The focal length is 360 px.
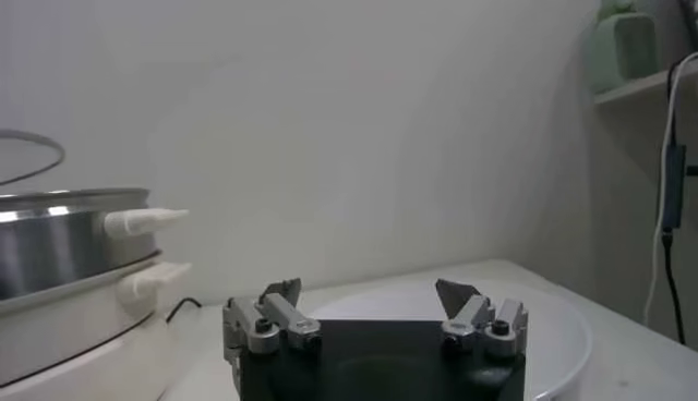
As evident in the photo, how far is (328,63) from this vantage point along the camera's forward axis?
675 mm

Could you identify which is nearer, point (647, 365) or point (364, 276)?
point (647, 365)

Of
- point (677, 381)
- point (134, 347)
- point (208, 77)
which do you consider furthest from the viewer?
point (208, 77)

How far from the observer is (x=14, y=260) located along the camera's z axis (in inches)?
9.98

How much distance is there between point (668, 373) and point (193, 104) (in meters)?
0.76

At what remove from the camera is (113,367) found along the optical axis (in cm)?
30.8

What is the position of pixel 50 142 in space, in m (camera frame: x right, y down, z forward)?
(-0.582, -0.115, 0.681)

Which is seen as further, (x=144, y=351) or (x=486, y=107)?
(x=486, y=107)

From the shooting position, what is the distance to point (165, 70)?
674mm

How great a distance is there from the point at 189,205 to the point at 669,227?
0.81m

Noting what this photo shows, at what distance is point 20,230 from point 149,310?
0.453 ft

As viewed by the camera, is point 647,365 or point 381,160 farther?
point 381,160

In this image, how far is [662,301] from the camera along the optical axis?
665 mm

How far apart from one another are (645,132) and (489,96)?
1.074 ft

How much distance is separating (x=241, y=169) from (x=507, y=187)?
0.52 metres

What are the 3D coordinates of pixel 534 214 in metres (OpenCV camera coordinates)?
(0.365, 0.024, 0.713)

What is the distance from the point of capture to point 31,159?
26.97 inches

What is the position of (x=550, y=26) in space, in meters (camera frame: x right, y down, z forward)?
(0.385, -0.343, 0.692)

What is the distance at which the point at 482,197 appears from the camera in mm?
707

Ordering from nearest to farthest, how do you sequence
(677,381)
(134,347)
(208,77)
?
(677,381) → (134,347) → (208,77)

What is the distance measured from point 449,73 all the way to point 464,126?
10.6 centimetres

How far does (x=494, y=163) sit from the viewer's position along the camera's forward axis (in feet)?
2.31

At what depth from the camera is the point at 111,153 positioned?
68.5 centimetres
